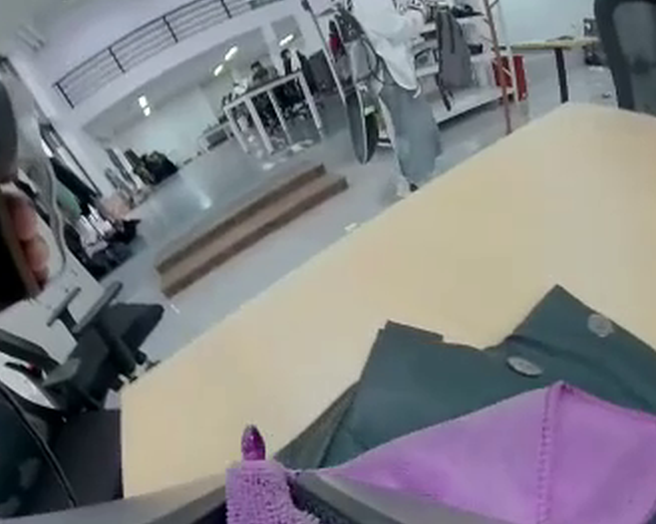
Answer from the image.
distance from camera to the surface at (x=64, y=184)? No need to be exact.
253 centimeters
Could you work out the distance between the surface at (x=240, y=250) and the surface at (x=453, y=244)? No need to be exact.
219 centimeters
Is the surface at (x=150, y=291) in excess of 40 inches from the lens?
Yes
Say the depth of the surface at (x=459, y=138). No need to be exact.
272 centimeters
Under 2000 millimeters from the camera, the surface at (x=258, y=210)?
No
